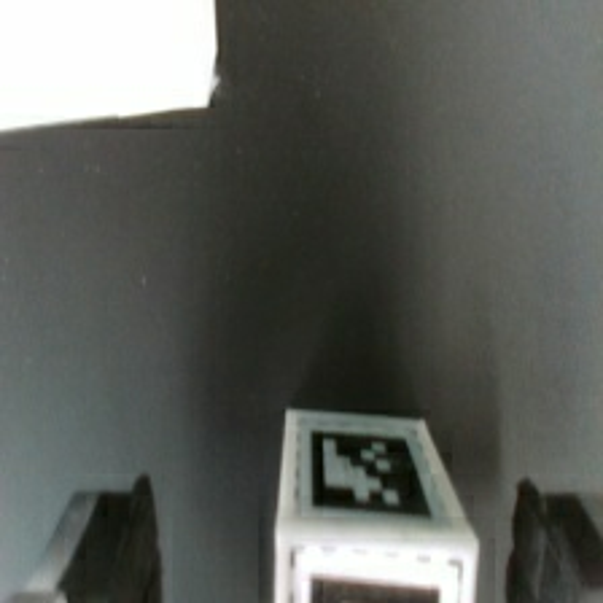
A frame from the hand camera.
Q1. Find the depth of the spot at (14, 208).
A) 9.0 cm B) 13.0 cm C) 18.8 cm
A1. A

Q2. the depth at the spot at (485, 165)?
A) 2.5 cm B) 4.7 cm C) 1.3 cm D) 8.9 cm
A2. D

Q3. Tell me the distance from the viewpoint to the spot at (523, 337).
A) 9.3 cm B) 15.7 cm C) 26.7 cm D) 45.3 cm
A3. A

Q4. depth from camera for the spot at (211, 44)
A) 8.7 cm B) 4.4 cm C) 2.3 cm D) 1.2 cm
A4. A

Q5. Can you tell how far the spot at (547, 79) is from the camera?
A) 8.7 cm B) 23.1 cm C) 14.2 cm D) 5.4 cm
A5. A

